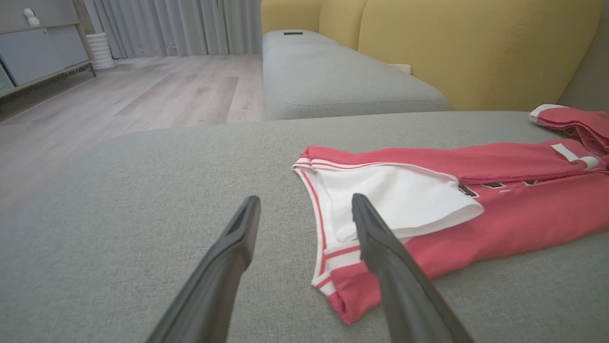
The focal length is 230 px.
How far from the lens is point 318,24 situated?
247.5 cm

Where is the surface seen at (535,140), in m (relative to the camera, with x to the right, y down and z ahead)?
(0.387, -0.069, 0.371)

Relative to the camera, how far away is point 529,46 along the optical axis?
0.57 meters

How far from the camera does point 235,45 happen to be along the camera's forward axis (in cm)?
330.6

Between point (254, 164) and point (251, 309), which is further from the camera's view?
point (254, 164)

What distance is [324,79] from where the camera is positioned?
734 mm

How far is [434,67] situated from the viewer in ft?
2.73

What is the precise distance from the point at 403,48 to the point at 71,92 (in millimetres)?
2545

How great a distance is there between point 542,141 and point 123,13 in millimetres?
4273

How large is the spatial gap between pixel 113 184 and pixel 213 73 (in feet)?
8.08

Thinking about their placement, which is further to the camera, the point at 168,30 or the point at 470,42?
the point at 168,30

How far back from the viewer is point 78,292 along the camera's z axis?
0.576 feet

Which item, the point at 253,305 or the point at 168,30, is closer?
the point at 253,305

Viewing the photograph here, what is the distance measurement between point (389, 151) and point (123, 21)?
4.16 metres

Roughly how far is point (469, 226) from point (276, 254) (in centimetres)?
18.5

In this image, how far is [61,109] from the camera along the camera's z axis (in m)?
1.55

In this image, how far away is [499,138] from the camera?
1.205ft

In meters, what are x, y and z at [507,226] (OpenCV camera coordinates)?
(0.190, 0.043, 0.210)

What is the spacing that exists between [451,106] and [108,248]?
93.3cm

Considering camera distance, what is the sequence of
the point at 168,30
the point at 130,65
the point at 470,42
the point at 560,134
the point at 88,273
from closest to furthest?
the point at 88,273, the point at 560,134, the point at 470,42, the point at 130,65, the point at 168,30

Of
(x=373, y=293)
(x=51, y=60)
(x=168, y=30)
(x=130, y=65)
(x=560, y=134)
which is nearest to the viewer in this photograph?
(x=373, y=293)

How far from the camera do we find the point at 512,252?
0.20 meters

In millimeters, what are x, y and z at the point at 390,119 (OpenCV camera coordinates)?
(161, -115, 432)
